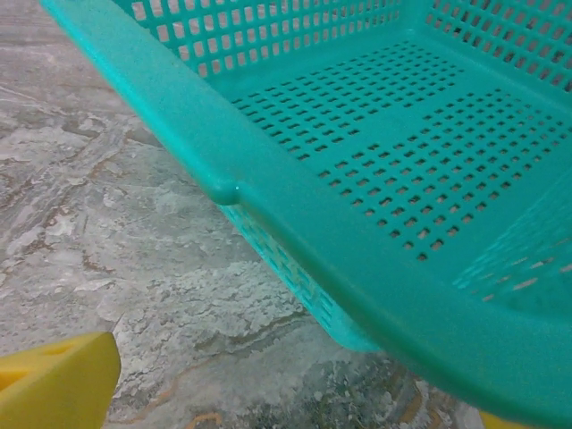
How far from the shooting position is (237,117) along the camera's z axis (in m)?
0.089

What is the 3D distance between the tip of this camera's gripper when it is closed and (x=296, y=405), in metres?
0.052

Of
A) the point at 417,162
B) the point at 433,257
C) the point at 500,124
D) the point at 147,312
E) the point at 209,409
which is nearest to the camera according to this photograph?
the point at 209,409

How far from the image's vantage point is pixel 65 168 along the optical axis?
7.72 inches

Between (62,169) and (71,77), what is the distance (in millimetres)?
100

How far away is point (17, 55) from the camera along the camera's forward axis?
26.4cm

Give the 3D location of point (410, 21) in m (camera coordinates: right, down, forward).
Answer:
(0.118, -0.185, 0.332)

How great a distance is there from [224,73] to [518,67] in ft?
0.801

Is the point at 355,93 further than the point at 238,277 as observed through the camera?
Yes

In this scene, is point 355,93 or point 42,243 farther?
point 355,93

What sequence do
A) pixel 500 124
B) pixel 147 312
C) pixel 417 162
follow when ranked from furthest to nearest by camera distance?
pixel 500 124
pixel 417 162
pixel 147 312

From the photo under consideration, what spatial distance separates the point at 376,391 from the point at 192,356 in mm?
74

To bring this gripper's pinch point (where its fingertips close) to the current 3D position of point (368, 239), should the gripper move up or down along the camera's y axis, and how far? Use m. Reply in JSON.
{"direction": "up", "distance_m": 0.031}

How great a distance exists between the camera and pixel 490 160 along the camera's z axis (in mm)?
235

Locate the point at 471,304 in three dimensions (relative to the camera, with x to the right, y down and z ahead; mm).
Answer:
(33, 16, 62)

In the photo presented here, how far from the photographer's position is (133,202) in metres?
0.185

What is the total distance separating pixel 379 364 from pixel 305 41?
23.4cm

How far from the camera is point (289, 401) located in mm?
132

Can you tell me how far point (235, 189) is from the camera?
0.073m

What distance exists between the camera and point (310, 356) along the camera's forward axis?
0.143 m

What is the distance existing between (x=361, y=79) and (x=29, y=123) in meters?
0.238

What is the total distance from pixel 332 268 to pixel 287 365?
3.64 inches

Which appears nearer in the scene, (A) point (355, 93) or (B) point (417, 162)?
(B) point (417, 162)

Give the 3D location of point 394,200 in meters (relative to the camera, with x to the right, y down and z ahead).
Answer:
(0.062, -0.008, 0.200)

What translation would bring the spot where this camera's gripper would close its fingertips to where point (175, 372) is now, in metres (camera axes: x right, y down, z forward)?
(-0.044, 0.026, 0.041)

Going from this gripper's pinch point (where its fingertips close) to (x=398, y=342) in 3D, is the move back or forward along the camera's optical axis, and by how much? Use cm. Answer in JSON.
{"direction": "back", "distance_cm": 3.6}

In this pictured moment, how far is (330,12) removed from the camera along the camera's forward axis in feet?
0.878
